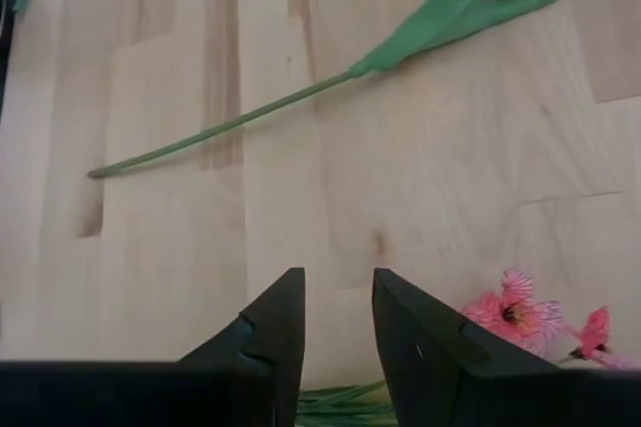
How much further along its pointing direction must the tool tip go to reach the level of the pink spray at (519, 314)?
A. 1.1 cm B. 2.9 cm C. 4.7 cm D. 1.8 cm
B
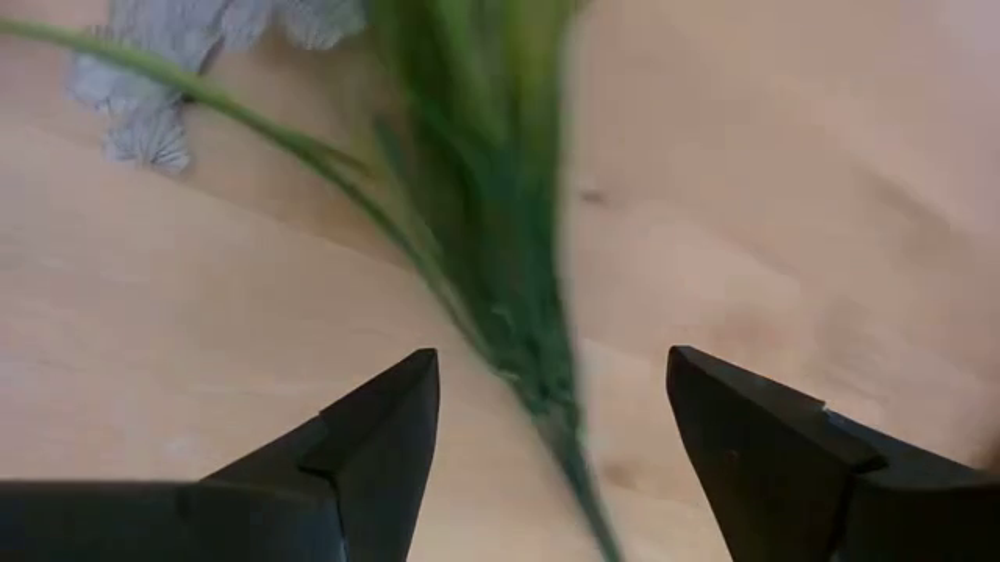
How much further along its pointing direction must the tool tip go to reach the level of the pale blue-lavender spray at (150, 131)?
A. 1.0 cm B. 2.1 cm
B
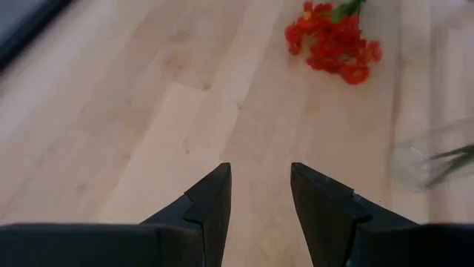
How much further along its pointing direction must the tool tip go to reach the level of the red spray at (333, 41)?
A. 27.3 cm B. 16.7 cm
A
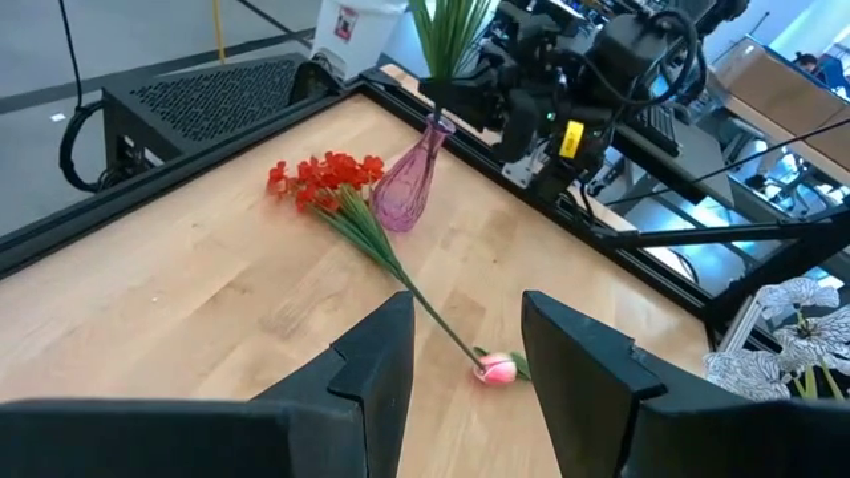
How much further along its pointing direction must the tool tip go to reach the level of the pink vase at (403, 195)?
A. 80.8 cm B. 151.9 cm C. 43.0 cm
C
